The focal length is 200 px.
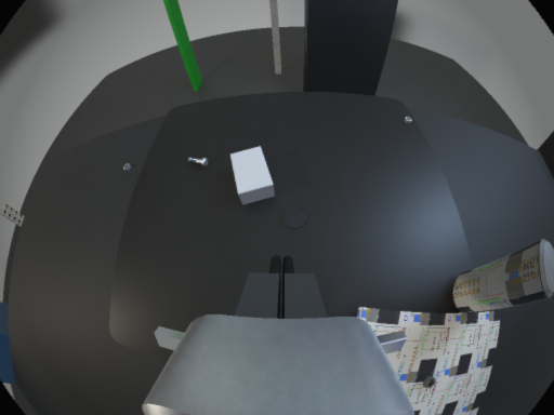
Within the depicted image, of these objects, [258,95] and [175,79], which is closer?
[258,95]

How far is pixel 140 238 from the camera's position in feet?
0.738

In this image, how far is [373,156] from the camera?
0.858 ft

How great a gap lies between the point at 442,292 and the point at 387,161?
19.2cm

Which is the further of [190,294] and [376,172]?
[376,172]

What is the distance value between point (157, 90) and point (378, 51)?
8.222 feet

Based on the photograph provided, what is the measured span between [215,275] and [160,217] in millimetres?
111

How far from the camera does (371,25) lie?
91.1 cm

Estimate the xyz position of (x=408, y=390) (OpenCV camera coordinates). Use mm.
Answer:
(136, 190, 116)

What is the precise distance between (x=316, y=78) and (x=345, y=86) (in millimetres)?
270

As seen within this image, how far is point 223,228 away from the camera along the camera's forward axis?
0.226m

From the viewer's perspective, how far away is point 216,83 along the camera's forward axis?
1.849 m

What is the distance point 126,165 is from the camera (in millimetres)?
283

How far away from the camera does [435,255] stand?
0.629ft

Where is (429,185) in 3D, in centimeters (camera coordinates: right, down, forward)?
(22.1, -3.2, 23.6)

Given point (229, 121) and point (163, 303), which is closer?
point (163, 303)

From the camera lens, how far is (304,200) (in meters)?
0.236
